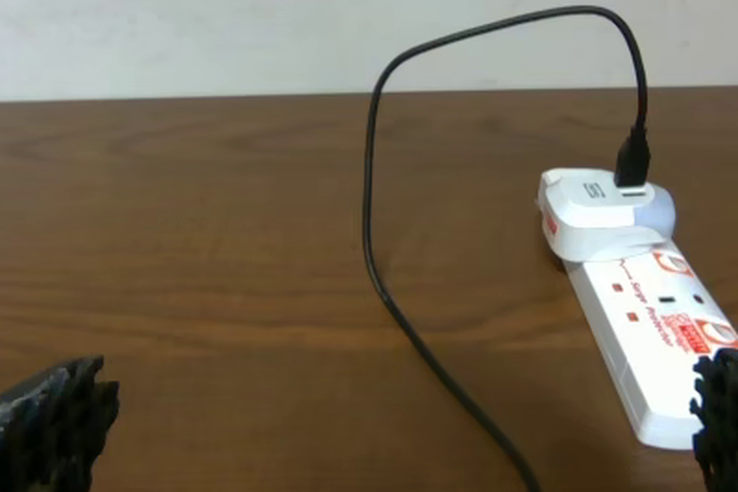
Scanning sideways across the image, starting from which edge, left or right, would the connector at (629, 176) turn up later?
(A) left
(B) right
(A) left
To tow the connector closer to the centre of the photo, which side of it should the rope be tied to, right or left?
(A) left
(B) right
(A) left
